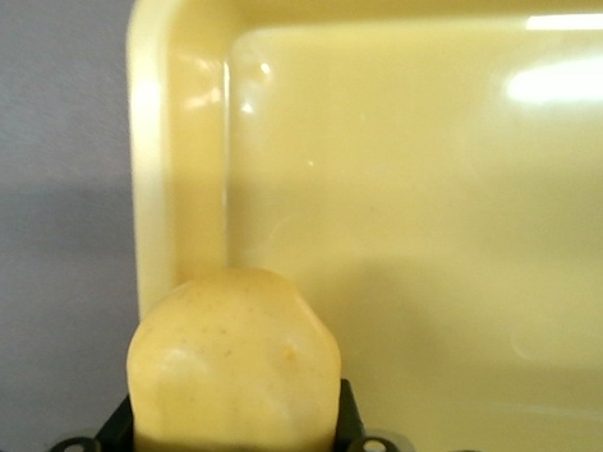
| distance between the spot at (529, 38) and the spot at (147, 419) (inches) | 6.5 |
| the spot at (529, 38) camera depth (inches) | 6.7 |
| farther item, the spot at (143, 430) vs the spot at (493, 30) | spot at (493, 30) |
| range to the spot at (147, 419) (inches) | 4.6 |
